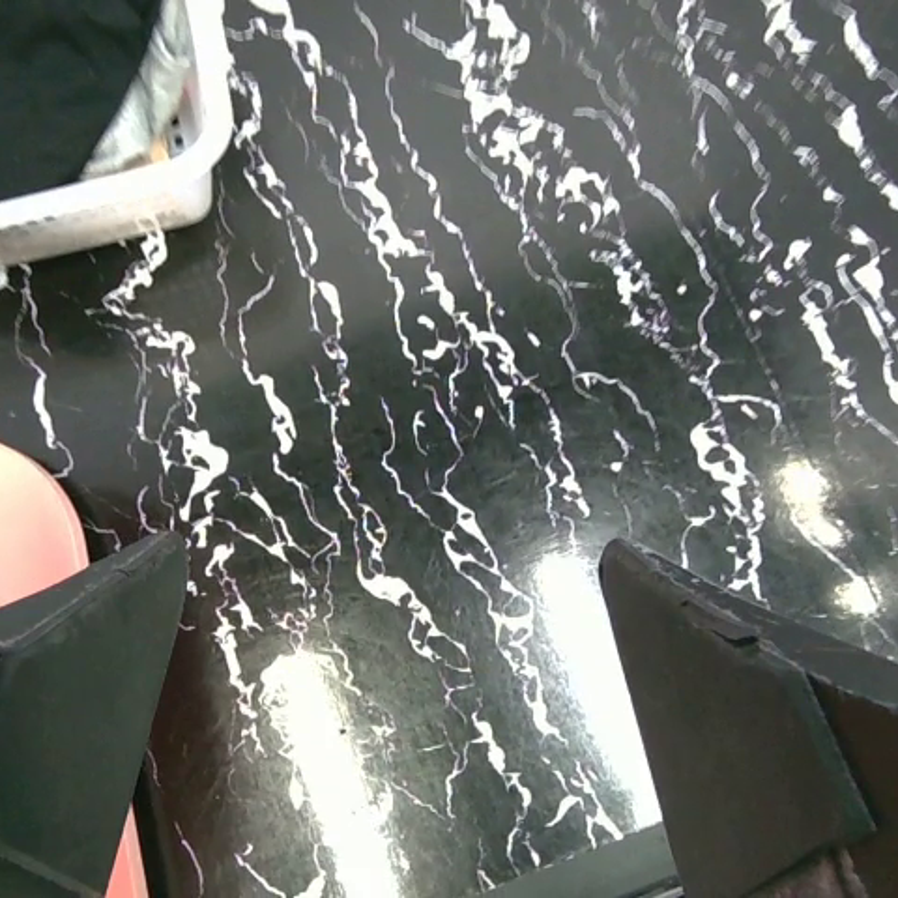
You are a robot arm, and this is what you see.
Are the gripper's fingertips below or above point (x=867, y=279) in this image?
In the image, the gripper's fingertips are below point (x=867, y=279).

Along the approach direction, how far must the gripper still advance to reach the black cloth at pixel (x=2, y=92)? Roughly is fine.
Around 35 cm to go.

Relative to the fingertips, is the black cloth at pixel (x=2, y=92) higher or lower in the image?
In the image, the black cloth at pixel (x=2, y=92) appears higher than the fingertips.

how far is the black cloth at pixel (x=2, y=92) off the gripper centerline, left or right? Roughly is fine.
That's 24 cm to the left.

